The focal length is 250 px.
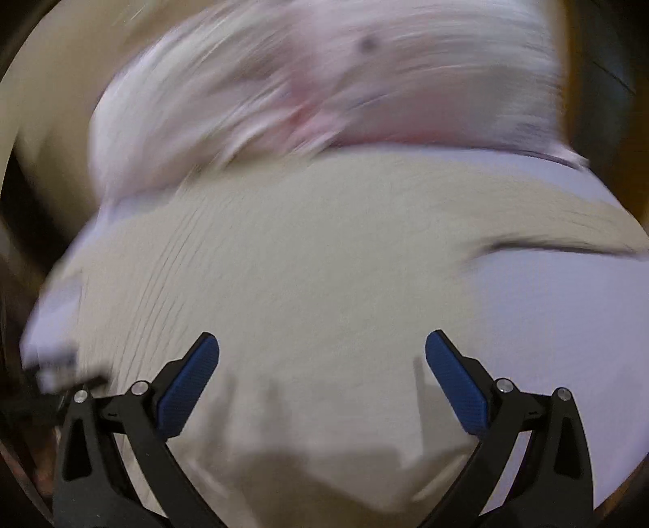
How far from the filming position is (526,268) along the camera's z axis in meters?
0.153

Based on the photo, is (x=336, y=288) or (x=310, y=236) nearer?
(x=336, y=288)

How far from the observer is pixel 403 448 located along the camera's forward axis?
110mm

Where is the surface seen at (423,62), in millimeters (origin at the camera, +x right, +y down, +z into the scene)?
(116, -236, 198)

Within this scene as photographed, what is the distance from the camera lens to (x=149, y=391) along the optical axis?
0.063m

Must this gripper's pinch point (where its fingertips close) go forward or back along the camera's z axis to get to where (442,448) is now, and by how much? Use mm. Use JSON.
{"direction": "back", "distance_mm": 26}

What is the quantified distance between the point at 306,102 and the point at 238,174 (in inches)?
5.64

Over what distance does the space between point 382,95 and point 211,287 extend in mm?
292

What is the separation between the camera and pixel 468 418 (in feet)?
0.215

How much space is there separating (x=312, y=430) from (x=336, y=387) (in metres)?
0.032

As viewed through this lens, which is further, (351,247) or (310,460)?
(351,247)

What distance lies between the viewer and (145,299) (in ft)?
0.808

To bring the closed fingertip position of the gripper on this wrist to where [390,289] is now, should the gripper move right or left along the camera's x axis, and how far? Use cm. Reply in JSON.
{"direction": "right", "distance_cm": 4.7}

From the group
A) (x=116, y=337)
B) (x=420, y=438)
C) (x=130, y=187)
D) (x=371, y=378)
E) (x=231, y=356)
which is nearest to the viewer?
(x=420, y=438)

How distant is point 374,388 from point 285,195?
23.3cm

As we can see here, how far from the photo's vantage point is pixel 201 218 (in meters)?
0.315

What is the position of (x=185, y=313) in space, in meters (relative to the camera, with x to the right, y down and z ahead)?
(-0.138, 0.047, 0.219)

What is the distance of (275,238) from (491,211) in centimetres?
22.1

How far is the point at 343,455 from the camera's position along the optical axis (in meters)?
0.115

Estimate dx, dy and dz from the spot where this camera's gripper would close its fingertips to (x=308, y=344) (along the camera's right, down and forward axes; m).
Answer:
(-0.011, 0.017, 0.036)

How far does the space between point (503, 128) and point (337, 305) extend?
0.317m

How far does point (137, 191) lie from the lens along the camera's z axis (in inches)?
13.87

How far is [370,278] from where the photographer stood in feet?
0.605

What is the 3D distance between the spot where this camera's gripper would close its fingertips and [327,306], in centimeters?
5.1

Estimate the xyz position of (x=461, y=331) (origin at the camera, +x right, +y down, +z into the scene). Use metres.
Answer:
(0.091, 0.043, 0.142)

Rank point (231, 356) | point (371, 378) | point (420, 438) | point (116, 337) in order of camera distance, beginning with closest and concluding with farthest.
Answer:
point (420, 438), point (371, 378), point (231, 356), point (116, 337)

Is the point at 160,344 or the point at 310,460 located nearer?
the point at 310,460
